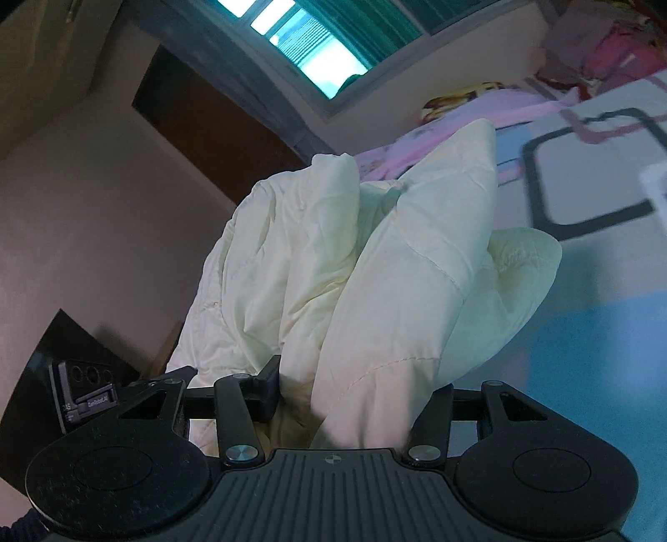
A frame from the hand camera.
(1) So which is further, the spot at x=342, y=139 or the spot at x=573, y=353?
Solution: The spot at x=342, y=139
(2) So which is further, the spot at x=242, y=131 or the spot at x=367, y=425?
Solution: The spot at x=242, y=131
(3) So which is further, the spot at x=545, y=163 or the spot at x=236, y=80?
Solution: The spot at x=236, y=80
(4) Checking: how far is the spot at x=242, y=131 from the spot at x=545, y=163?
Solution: 2.19 m
